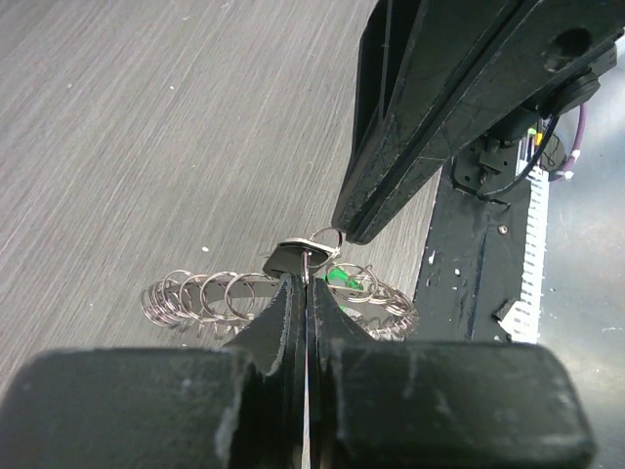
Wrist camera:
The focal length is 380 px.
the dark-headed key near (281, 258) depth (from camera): 15.9 centimetres
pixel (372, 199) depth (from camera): 12.2 centimetres
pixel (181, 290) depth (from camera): 16.3 centimetres
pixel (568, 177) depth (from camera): 43.7 centimetres
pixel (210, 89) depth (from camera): 38.4 centimetres
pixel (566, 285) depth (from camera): 38.9 centimetres
